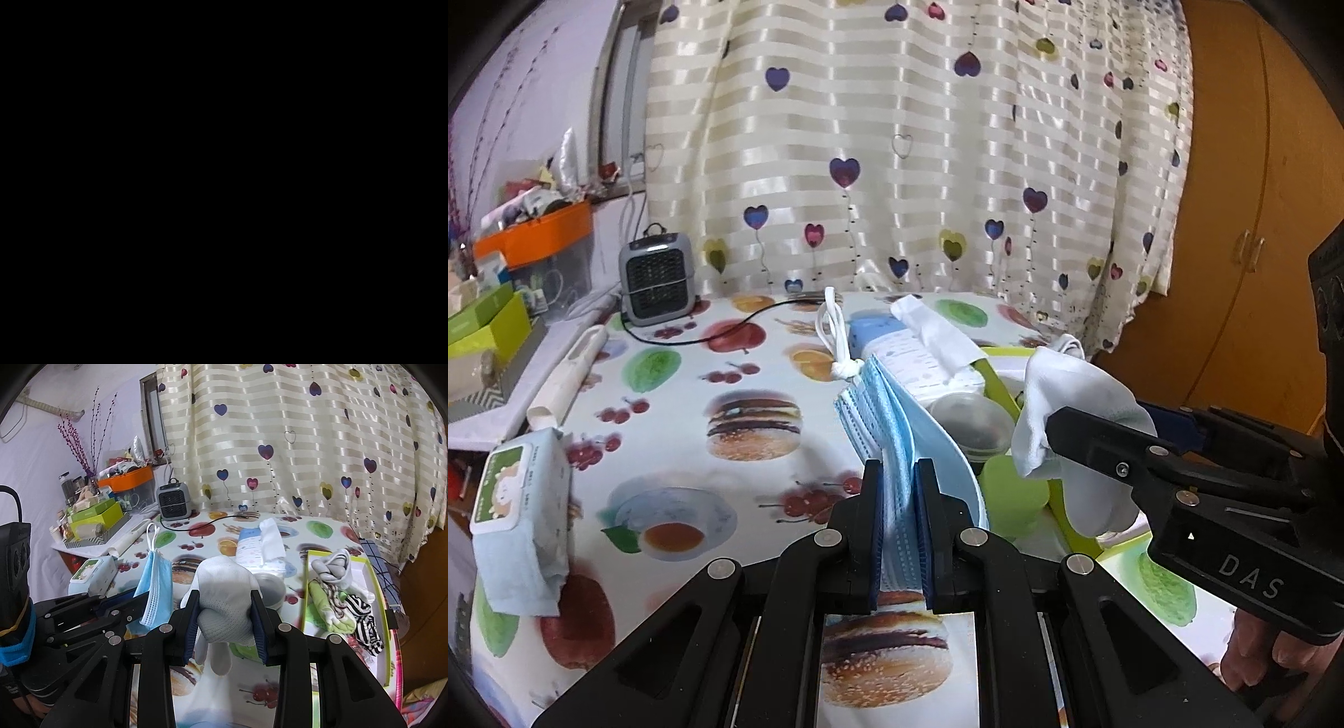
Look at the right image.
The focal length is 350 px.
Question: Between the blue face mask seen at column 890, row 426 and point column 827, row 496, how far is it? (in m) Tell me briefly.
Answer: It's about 0.170 meters.

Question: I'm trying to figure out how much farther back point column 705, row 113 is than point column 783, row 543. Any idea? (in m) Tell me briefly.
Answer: by 0.173 meters

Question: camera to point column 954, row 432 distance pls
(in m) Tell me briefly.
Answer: Point column 954, row 432 sits about 0.250 meters away.

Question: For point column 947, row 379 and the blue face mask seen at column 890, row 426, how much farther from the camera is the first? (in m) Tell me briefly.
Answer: Looks like 0.175 meters.

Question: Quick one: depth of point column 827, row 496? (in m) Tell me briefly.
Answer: 0.258 meters, roughly.

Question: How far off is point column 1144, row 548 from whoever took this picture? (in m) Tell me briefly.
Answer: Depth: 0.227 meters.

